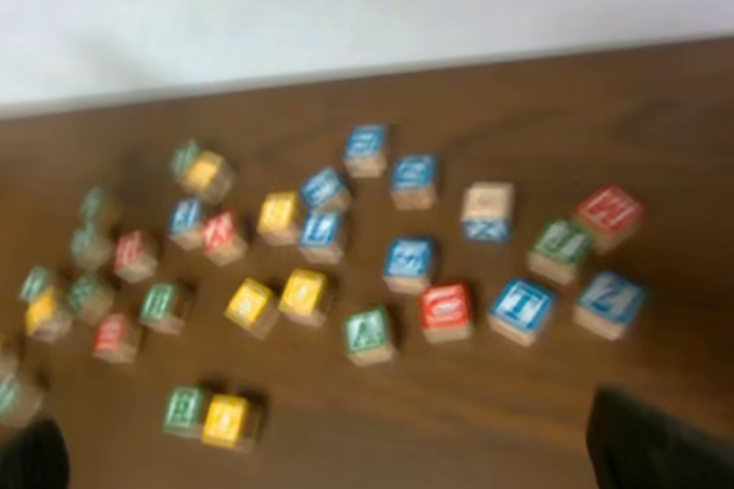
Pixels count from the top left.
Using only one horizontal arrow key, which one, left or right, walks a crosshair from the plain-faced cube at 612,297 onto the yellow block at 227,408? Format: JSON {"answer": "left"}
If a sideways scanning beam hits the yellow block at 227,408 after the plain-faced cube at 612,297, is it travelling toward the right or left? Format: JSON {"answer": "left"}
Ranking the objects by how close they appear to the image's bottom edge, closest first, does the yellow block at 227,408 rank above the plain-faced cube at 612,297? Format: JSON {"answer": "yes"}
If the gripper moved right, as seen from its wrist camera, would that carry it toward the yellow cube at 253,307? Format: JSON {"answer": "no"}
